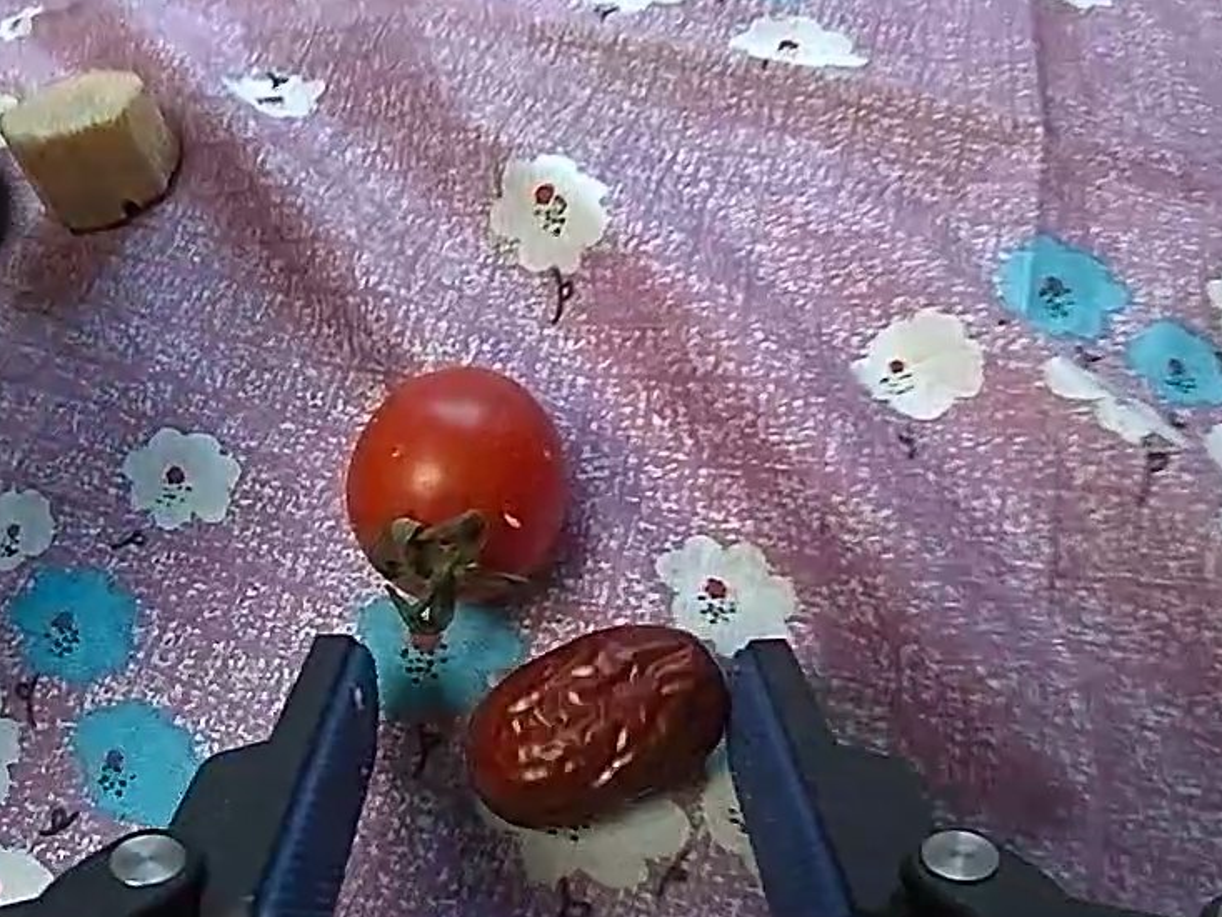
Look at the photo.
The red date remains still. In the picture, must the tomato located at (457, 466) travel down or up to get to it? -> Down.
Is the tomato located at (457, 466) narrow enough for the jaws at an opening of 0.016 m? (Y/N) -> N.
